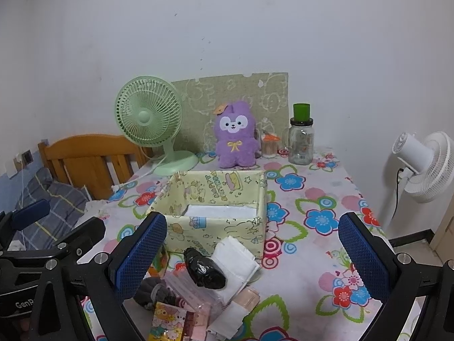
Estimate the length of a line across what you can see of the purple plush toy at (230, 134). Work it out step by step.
Physical size ≈ 12.5 cm
Endpoints: (215, 136), (254, 133)
Apparent size = √((254 − 215)² + (136 − 133)²) = 39 px
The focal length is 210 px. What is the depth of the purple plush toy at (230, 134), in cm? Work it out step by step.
Depth = focal length × physical size / apparent size = 210 × 12.5 / 39 = 67.3 cm
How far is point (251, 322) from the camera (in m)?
0.217
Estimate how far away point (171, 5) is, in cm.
56.6
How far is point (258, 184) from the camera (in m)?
0.427
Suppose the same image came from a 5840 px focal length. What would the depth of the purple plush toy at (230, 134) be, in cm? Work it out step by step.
Depth = focal length × physical size / apparent size = 5840 × 12.5 / 39 = 1871.8 cm
